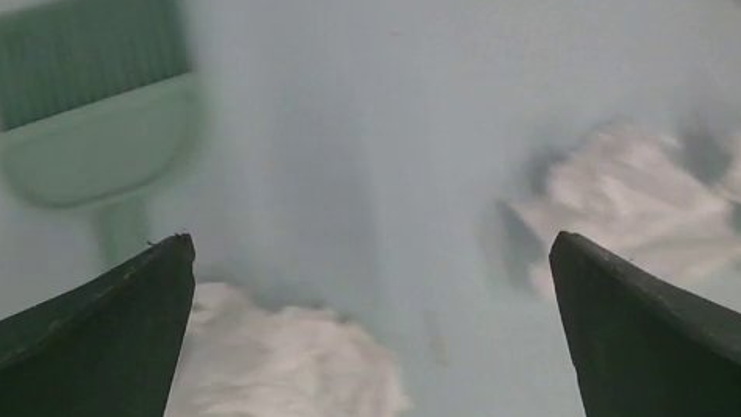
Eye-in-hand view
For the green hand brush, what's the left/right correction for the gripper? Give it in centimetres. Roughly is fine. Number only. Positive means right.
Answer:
-15
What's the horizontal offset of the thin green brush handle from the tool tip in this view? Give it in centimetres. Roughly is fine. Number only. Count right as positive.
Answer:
-13
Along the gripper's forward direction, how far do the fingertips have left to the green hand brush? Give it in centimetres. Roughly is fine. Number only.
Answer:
16
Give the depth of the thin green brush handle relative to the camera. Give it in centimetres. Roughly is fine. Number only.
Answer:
31
